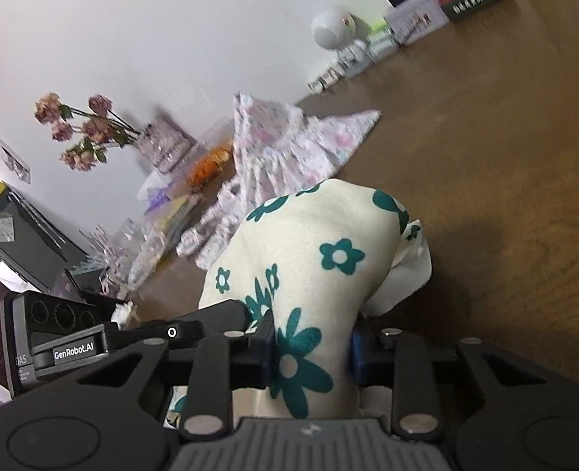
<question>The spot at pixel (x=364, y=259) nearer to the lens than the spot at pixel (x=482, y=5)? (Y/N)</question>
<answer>Y.</answer>
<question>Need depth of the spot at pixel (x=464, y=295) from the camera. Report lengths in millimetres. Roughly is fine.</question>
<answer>About 186 mm from the camera.</answer>
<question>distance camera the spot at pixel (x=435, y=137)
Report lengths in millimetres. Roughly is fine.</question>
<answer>Close to 304 mm.</answer>
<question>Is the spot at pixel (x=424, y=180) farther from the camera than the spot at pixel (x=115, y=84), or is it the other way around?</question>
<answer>The spot at pixel (x=115, y=84) is farther.</answer>
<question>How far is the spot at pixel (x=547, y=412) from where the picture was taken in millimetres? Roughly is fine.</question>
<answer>Roughly 50 mm from the viewpoint.</answer>
